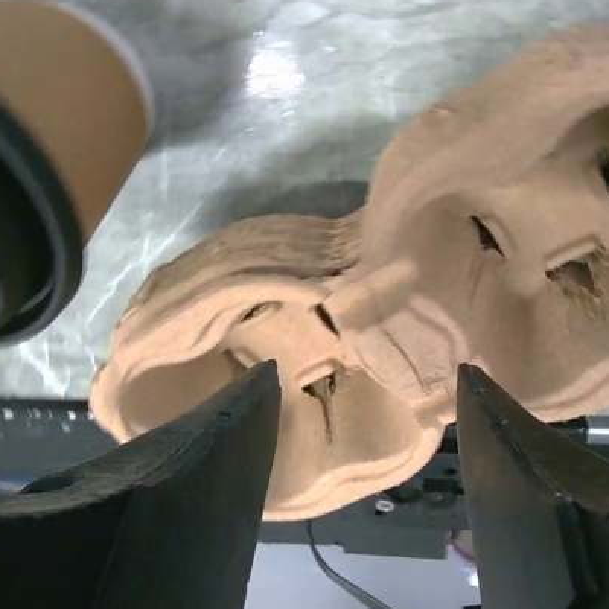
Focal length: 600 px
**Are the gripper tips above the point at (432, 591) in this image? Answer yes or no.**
yes

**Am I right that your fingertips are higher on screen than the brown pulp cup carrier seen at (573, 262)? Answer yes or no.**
no

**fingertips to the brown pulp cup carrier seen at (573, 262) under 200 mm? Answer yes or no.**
yes

